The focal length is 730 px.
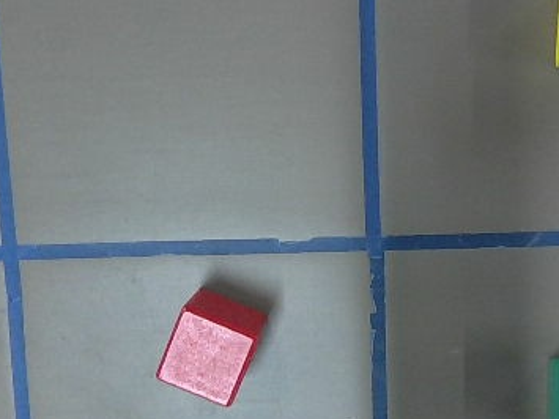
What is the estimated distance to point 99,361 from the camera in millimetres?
499

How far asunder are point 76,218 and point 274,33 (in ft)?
0.577

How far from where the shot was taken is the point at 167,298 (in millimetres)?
490

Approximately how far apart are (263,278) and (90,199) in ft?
0.405

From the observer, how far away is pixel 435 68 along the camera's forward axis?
0.455 m

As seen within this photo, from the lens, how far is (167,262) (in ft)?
1.597

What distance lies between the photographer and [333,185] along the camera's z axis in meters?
0.470

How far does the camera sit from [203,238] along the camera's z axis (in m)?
0.483

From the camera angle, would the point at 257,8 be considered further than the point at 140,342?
No

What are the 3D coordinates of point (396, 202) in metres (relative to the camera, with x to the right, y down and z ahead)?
(0.075, -0.005, 0.468)

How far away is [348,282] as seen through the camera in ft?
1.567

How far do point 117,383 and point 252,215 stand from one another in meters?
0.147

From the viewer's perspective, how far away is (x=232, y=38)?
464mm

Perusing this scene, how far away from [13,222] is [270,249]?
16.8 centimetres

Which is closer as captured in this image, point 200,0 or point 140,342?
point 200,0

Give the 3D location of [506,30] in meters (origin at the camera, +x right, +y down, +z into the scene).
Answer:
(0.142, -0.112, 0.448)

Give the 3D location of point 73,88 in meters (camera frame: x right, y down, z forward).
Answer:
(-0.131, -0.077, 0.477)

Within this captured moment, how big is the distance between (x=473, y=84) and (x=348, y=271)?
0.474 ft

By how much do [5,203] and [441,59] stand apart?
0.297m

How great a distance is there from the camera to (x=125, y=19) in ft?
1.538
